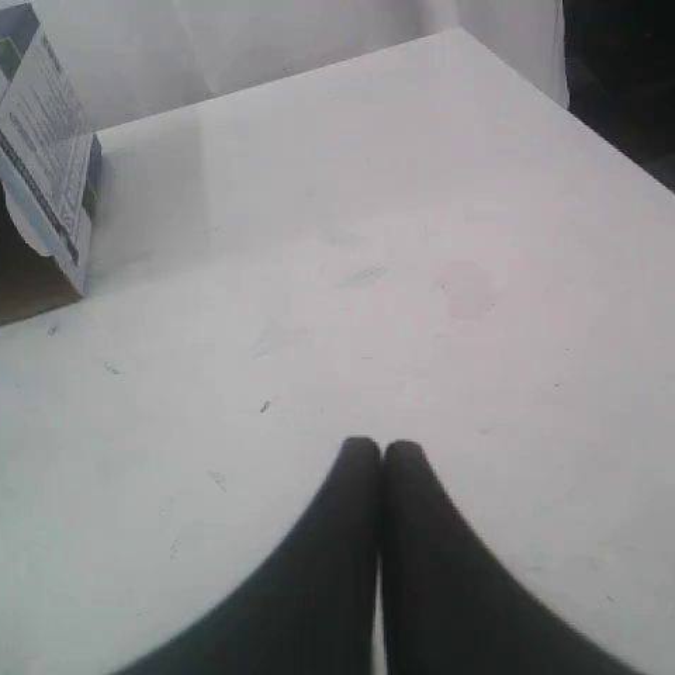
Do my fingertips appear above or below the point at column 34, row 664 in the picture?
above

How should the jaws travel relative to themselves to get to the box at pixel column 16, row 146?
left 22.0 centimeters, up 1.4 centimeters and forward 33.8 centimeters

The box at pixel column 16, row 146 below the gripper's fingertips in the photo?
no

